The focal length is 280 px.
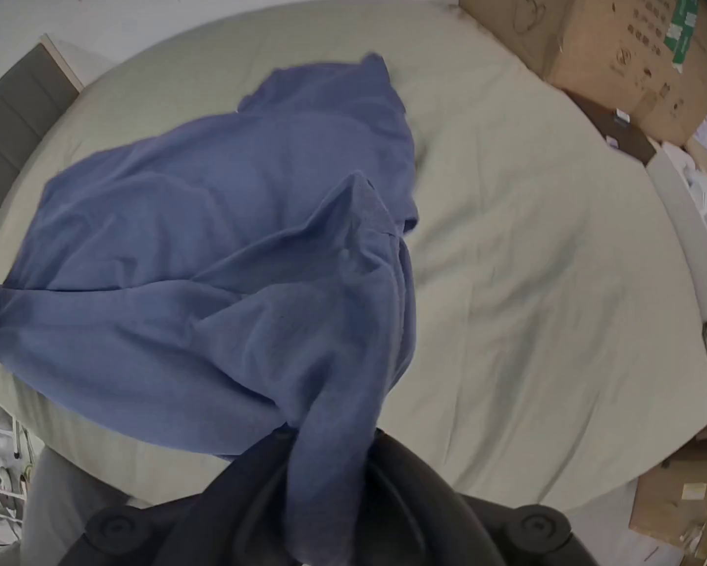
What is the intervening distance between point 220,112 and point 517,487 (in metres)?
0.50

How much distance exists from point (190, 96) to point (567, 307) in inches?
21.93

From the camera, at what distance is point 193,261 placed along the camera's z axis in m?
0.23

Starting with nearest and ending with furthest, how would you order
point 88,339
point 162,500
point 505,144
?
point 162,500, point 88,339, point 505,144

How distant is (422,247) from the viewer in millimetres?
213

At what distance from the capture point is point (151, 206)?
25.2 centimetres

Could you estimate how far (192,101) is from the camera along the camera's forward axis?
1.061 feet

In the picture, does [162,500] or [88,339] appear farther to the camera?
[88,339]

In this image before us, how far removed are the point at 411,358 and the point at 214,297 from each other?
0.16 m

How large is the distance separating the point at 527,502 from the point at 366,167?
311 millimetres

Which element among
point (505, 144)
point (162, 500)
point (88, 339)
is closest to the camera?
point (162, 500)

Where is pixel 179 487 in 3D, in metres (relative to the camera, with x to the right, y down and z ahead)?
(-0.128, 0.154, 0.143)

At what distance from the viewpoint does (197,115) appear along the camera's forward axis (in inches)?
11.99

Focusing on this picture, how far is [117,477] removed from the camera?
13.9cm

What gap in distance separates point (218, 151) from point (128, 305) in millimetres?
197

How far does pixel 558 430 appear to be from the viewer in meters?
0.15

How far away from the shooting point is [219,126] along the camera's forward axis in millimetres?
294

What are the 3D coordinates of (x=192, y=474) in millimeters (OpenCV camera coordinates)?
(-116, 140, 148)

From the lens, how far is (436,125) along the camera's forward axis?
0.27 metres

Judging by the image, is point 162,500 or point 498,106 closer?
point 162,500

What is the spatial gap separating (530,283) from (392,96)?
26.0 centimetres

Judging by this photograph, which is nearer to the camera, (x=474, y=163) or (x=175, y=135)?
(x=474, y=163)

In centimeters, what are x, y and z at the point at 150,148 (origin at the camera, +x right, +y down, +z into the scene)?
(-27.2, -19.3, 28.7)
